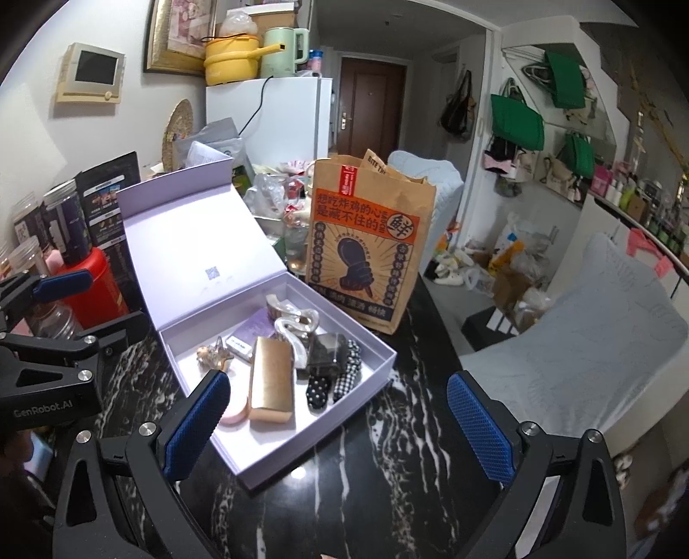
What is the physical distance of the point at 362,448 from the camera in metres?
0.251

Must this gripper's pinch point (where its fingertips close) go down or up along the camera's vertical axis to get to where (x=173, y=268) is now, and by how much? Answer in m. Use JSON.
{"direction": "up", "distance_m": 0.073}

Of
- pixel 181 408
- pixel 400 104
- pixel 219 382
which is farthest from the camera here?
pixel 400 104

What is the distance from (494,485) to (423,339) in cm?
24.0

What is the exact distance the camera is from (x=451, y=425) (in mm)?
272

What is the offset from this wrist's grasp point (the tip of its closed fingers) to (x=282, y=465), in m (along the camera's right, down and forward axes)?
(-0.059, 0.137, 0.094)

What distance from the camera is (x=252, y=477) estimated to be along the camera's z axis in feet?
0.631

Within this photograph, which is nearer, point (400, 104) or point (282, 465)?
point (282, 465)

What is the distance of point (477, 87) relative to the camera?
1321 mm

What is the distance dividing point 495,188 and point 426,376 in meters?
1.902

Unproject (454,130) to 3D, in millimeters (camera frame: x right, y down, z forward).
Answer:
(915, -1306, 1684)

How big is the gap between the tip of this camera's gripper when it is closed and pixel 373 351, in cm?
19.7

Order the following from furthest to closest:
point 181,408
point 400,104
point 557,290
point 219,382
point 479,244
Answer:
point 400,104 > point 479,244 > point 557,290 > point 219,382 > point 181,408

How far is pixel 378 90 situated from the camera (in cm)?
282.1

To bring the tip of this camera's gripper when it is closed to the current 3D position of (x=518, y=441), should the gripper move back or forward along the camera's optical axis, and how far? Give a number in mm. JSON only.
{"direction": "back", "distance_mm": 72}

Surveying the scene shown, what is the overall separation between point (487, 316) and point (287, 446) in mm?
1420

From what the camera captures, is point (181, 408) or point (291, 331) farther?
point (291, 331)

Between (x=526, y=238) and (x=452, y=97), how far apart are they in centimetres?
130.2

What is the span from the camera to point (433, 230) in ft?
1.809

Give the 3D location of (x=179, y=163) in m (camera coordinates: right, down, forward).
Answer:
(-0.410, -0.333, 0.531)

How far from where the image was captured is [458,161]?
6.018 ft

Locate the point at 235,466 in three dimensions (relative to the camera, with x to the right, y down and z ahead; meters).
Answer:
(-0.106, 0.176, 0.213)

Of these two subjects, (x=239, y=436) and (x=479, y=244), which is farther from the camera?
(x=479, y=244)

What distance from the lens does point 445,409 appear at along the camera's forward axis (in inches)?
11.49

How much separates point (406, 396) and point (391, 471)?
101 mm

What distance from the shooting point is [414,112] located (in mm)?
2680

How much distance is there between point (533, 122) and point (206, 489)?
2.155m
